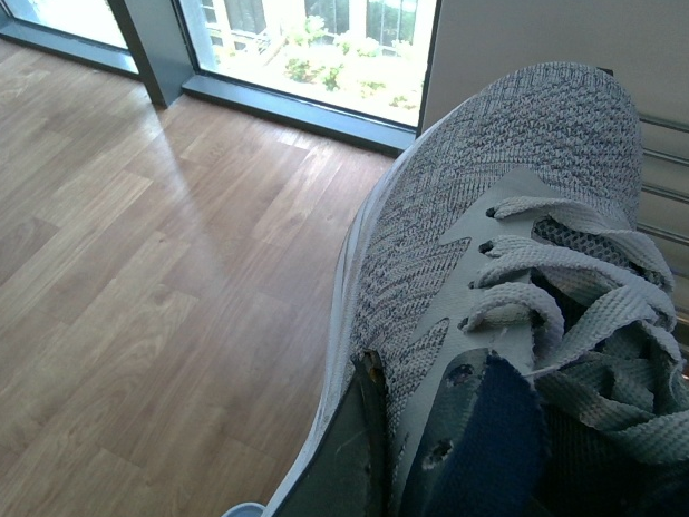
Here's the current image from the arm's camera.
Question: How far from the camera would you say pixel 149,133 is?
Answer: 126.1 cm

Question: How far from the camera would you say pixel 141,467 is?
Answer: 73.0 cm

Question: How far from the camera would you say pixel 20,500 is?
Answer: 70.0 cm

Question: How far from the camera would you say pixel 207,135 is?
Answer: 125.7 cm

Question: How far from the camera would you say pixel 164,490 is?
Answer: 70.9 cm

